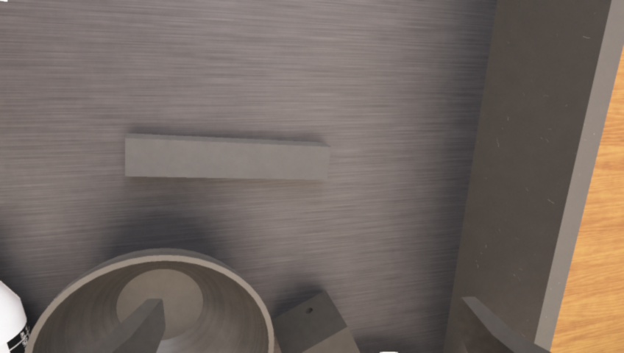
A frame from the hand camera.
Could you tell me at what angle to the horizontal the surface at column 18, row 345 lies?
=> 63 degrees.
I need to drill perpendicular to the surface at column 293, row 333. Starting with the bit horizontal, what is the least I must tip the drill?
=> 0 degrees.
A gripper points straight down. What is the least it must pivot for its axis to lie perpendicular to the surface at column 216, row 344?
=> 49 degrees.
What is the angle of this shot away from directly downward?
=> 25 degrees.
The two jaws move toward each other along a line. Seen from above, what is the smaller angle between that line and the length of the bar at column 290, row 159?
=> 7 degrees.
